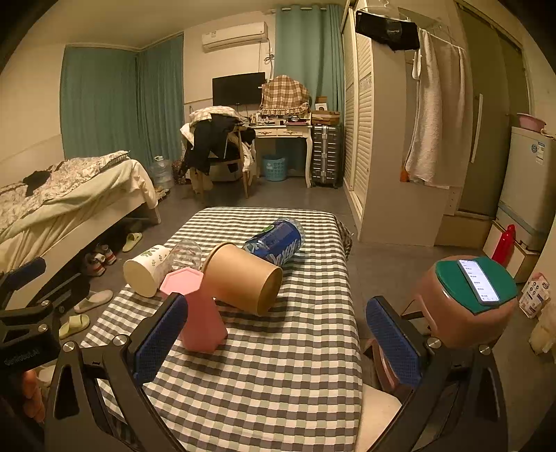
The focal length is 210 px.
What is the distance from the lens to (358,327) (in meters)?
0.793

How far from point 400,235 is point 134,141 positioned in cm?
384.4

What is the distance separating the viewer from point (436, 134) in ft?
2.770

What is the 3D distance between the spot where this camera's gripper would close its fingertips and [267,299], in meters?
0.150

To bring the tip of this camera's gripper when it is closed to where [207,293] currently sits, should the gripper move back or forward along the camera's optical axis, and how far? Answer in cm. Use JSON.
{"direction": "forward", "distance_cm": 8.8}

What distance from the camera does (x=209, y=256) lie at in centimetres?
27.0

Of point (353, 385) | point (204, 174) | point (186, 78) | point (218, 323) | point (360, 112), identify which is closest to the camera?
point (353, 385)

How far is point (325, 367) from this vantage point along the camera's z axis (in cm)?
20.4

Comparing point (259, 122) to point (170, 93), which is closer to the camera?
point (259, 122)

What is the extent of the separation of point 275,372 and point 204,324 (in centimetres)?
9.6

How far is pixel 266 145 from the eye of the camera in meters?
2.586

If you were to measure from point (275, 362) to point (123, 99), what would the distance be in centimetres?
384.3

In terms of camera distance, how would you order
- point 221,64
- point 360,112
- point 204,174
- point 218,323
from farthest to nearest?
point 221,64
point 204,174
point 360,112
point 218,323

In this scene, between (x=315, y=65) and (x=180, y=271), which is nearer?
(x=180, y=271)

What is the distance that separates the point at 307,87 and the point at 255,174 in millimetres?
1310

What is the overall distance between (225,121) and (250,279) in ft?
5.350

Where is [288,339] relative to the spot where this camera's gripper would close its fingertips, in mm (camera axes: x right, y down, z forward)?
(13, 94, 113)

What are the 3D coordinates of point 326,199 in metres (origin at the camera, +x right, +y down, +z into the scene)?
(0.474, -0.334, 2.036)

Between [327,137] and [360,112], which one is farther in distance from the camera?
[327,137]

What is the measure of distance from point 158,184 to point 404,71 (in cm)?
281.3

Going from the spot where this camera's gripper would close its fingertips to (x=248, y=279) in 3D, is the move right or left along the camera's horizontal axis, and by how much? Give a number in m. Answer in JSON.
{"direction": "left", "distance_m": 0.035}

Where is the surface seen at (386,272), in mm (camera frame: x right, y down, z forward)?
(614, 214, 1084)

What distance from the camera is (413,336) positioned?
0.064 m

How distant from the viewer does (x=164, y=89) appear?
8.029 feet

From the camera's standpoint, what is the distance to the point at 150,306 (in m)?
0.284

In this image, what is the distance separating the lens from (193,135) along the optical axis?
62.76 inches

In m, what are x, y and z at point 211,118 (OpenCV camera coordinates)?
(-0.525, -0.917, 1.460)
